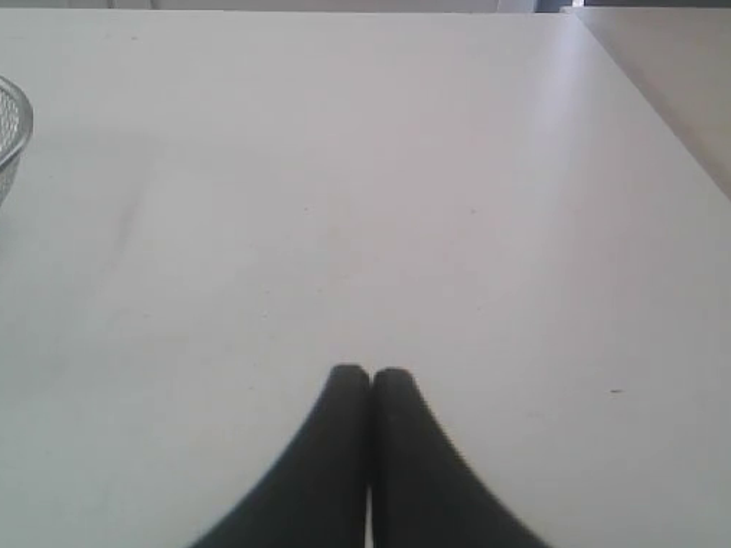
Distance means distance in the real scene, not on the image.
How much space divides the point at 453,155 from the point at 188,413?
0.261m

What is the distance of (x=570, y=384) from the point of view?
0.331m

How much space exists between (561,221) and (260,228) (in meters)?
0.181

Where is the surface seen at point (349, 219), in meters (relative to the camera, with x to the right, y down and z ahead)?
(-0.010, -0.033, 0.429)

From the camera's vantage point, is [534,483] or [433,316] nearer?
[534,483]

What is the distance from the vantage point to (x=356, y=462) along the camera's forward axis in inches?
3.48

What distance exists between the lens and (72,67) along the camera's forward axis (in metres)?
0.592

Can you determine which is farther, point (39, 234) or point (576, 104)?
point (576, 104)

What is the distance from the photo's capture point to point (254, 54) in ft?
2.017

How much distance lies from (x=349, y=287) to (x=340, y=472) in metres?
0.300

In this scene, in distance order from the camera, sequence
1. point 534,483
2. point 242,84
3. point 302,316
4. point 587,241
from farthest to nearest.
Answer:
point 242,84, point 587,241, point 302,316, point 534,483

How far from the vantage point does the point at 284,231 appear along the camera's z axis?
420 mm

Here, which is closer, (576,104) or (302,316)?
(302,316)

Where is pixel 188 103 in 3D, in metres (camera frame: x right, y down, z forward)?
(-0.137, -0.132, 0.543)

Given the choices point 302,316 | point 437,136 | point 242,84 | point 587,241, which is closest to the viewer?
point 302,316

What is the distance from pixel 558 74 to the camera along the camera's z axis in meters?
0.586

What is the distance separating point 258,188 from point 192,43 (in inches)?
9.78

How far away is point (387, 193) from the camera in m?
0.450

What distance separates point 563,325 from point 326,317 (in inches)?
4.71

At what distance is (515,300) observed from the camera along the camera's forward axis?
1.230 feet

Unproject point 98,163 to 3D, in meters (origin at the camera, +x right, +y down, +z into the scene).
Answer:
(-0.178, -0.074, 0.476)

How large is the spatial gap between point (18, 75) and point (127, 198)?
0.220 meters

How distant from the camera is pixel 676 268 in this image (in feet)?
1.291
